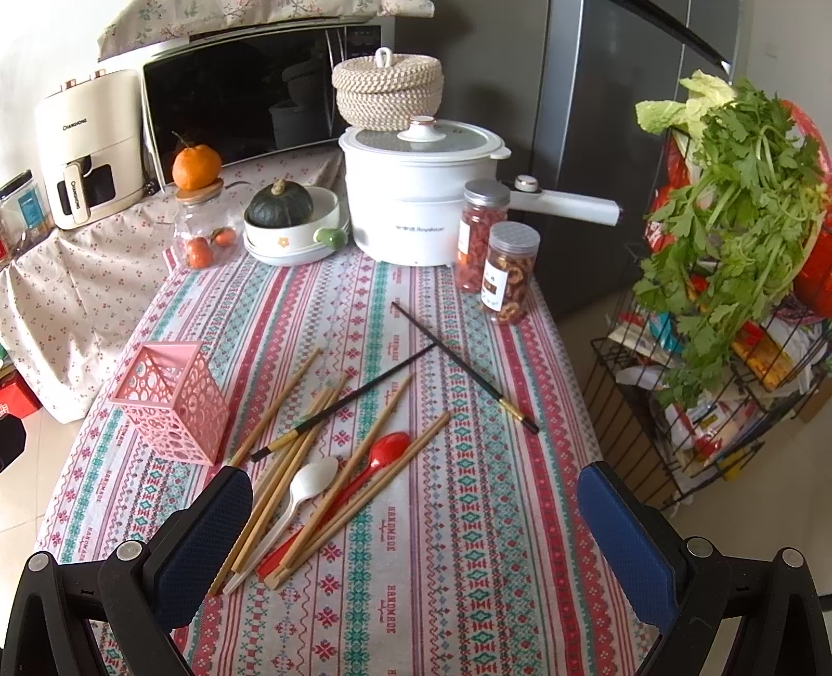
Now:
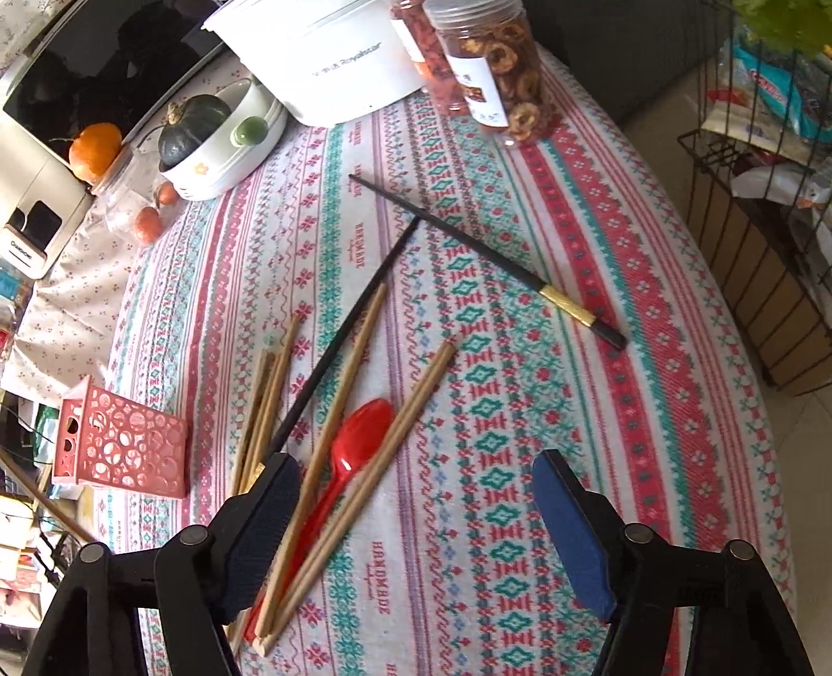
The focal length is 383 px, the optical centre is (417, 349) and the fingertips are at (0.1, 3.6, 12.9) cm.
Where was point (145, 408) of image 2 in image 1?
[215, 387]
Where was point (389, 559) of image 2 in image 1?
[399, 517]
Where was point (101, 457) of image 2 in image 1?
[187, 402]
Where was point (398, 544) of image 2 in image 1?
[406, 509]
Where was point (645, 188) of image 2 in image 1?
[562, 364]
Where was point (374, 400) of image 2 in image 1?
[399, 431]
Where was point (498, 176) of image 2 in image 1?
[485, 337]
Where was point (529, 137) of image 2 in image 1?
[506, 320]
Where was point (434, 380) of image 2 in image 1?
[436, 429]
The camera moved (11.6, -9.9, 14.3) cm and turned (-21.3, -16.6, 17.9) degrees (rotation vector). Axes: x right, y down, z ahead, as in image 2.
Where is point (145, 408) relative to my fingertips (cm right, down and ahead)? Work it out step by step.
Same point in image 1: (215, 387)
Lens distortion: too large to triangulate
Depth ≈ 23.9 cm
Right of the camera ≈ -21.1 cm
Down from the camera ≈ 4.5 cm
Offset = (right, down, depth) - fingertips = (-21.1, 4.5, 23.9) - (0.1, 3.6, 12.9) = (-21.2, 0.9, 11.0) cm
Between the fingers? no
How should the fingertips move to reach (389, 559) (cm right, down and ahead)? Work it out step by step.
Same point in image 1: (399, 517)
Lens distortion: noticeable, but triangulation still works here
Corrected for the turn = (399, 517) rotated by (21.3, 16.6, -17.9) degrees = (537, 350)
Parallax in y = 350 - 559 = -209 px
Pixels from centre = 350 - 349 = 1 px
Depth = (focal length · move down - pixels from centre · move ahead) / parallax = (383 · (-9.9) - 1 · 14.3) / (-209) = (-3791.7 - 14.3) / (-209) = -3806 / (-209) = 18.2 cm
Right of the camera ≈ -1.5 cm
Down from the camera ≈ 11.2 cm
Offset = (right, down, depth) - fingertips = (-1.5, 11.2, 18.2) - (0.1, 3.6, 12.9) = (-1.6, 7.6, 5.3) cm
Between the fingers? no
